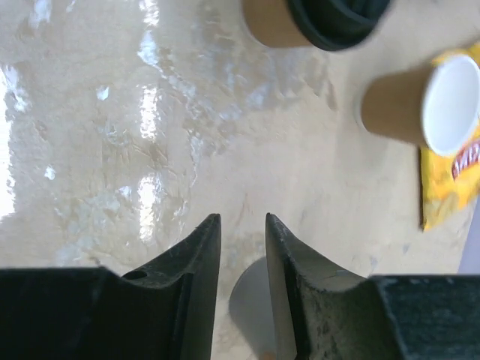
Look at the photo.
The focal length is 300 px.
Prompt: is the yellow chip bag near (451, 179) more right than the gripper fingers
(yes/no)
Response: yes

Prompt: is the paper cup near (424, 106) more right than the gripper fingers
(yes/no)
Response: yes

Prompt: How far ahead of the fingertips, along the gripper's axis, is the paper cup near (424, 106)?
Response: Around 5.0 in forward.

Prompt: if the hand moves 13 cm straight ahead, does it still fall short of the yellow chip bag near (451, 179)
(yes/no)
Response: yes

